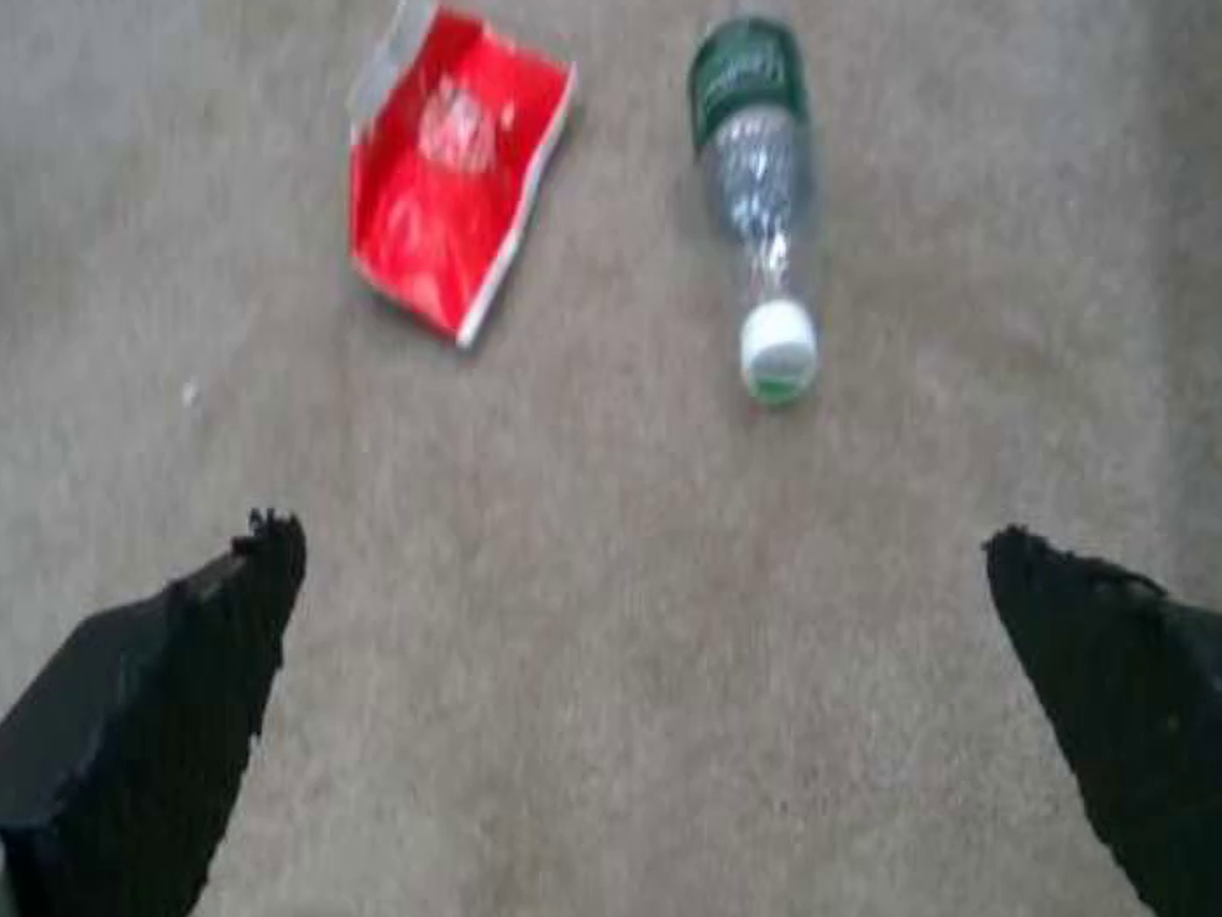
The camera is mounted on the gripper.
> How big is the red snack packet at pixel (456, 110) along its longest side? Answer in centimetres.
It comes to about 14.5 centimetres.
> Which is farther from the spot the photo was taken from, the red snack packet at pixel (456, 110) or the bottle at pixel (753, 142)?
The red snack packet is the more distant one.
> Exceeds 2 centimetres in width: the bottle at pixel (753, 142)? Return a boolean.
True
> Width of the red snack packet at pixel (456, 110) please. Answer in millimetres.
Roughly 95 millimetres.
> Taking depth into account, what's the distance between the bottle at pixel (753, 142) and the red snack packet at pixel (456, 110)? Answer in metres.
Roughly 0.160 metres.
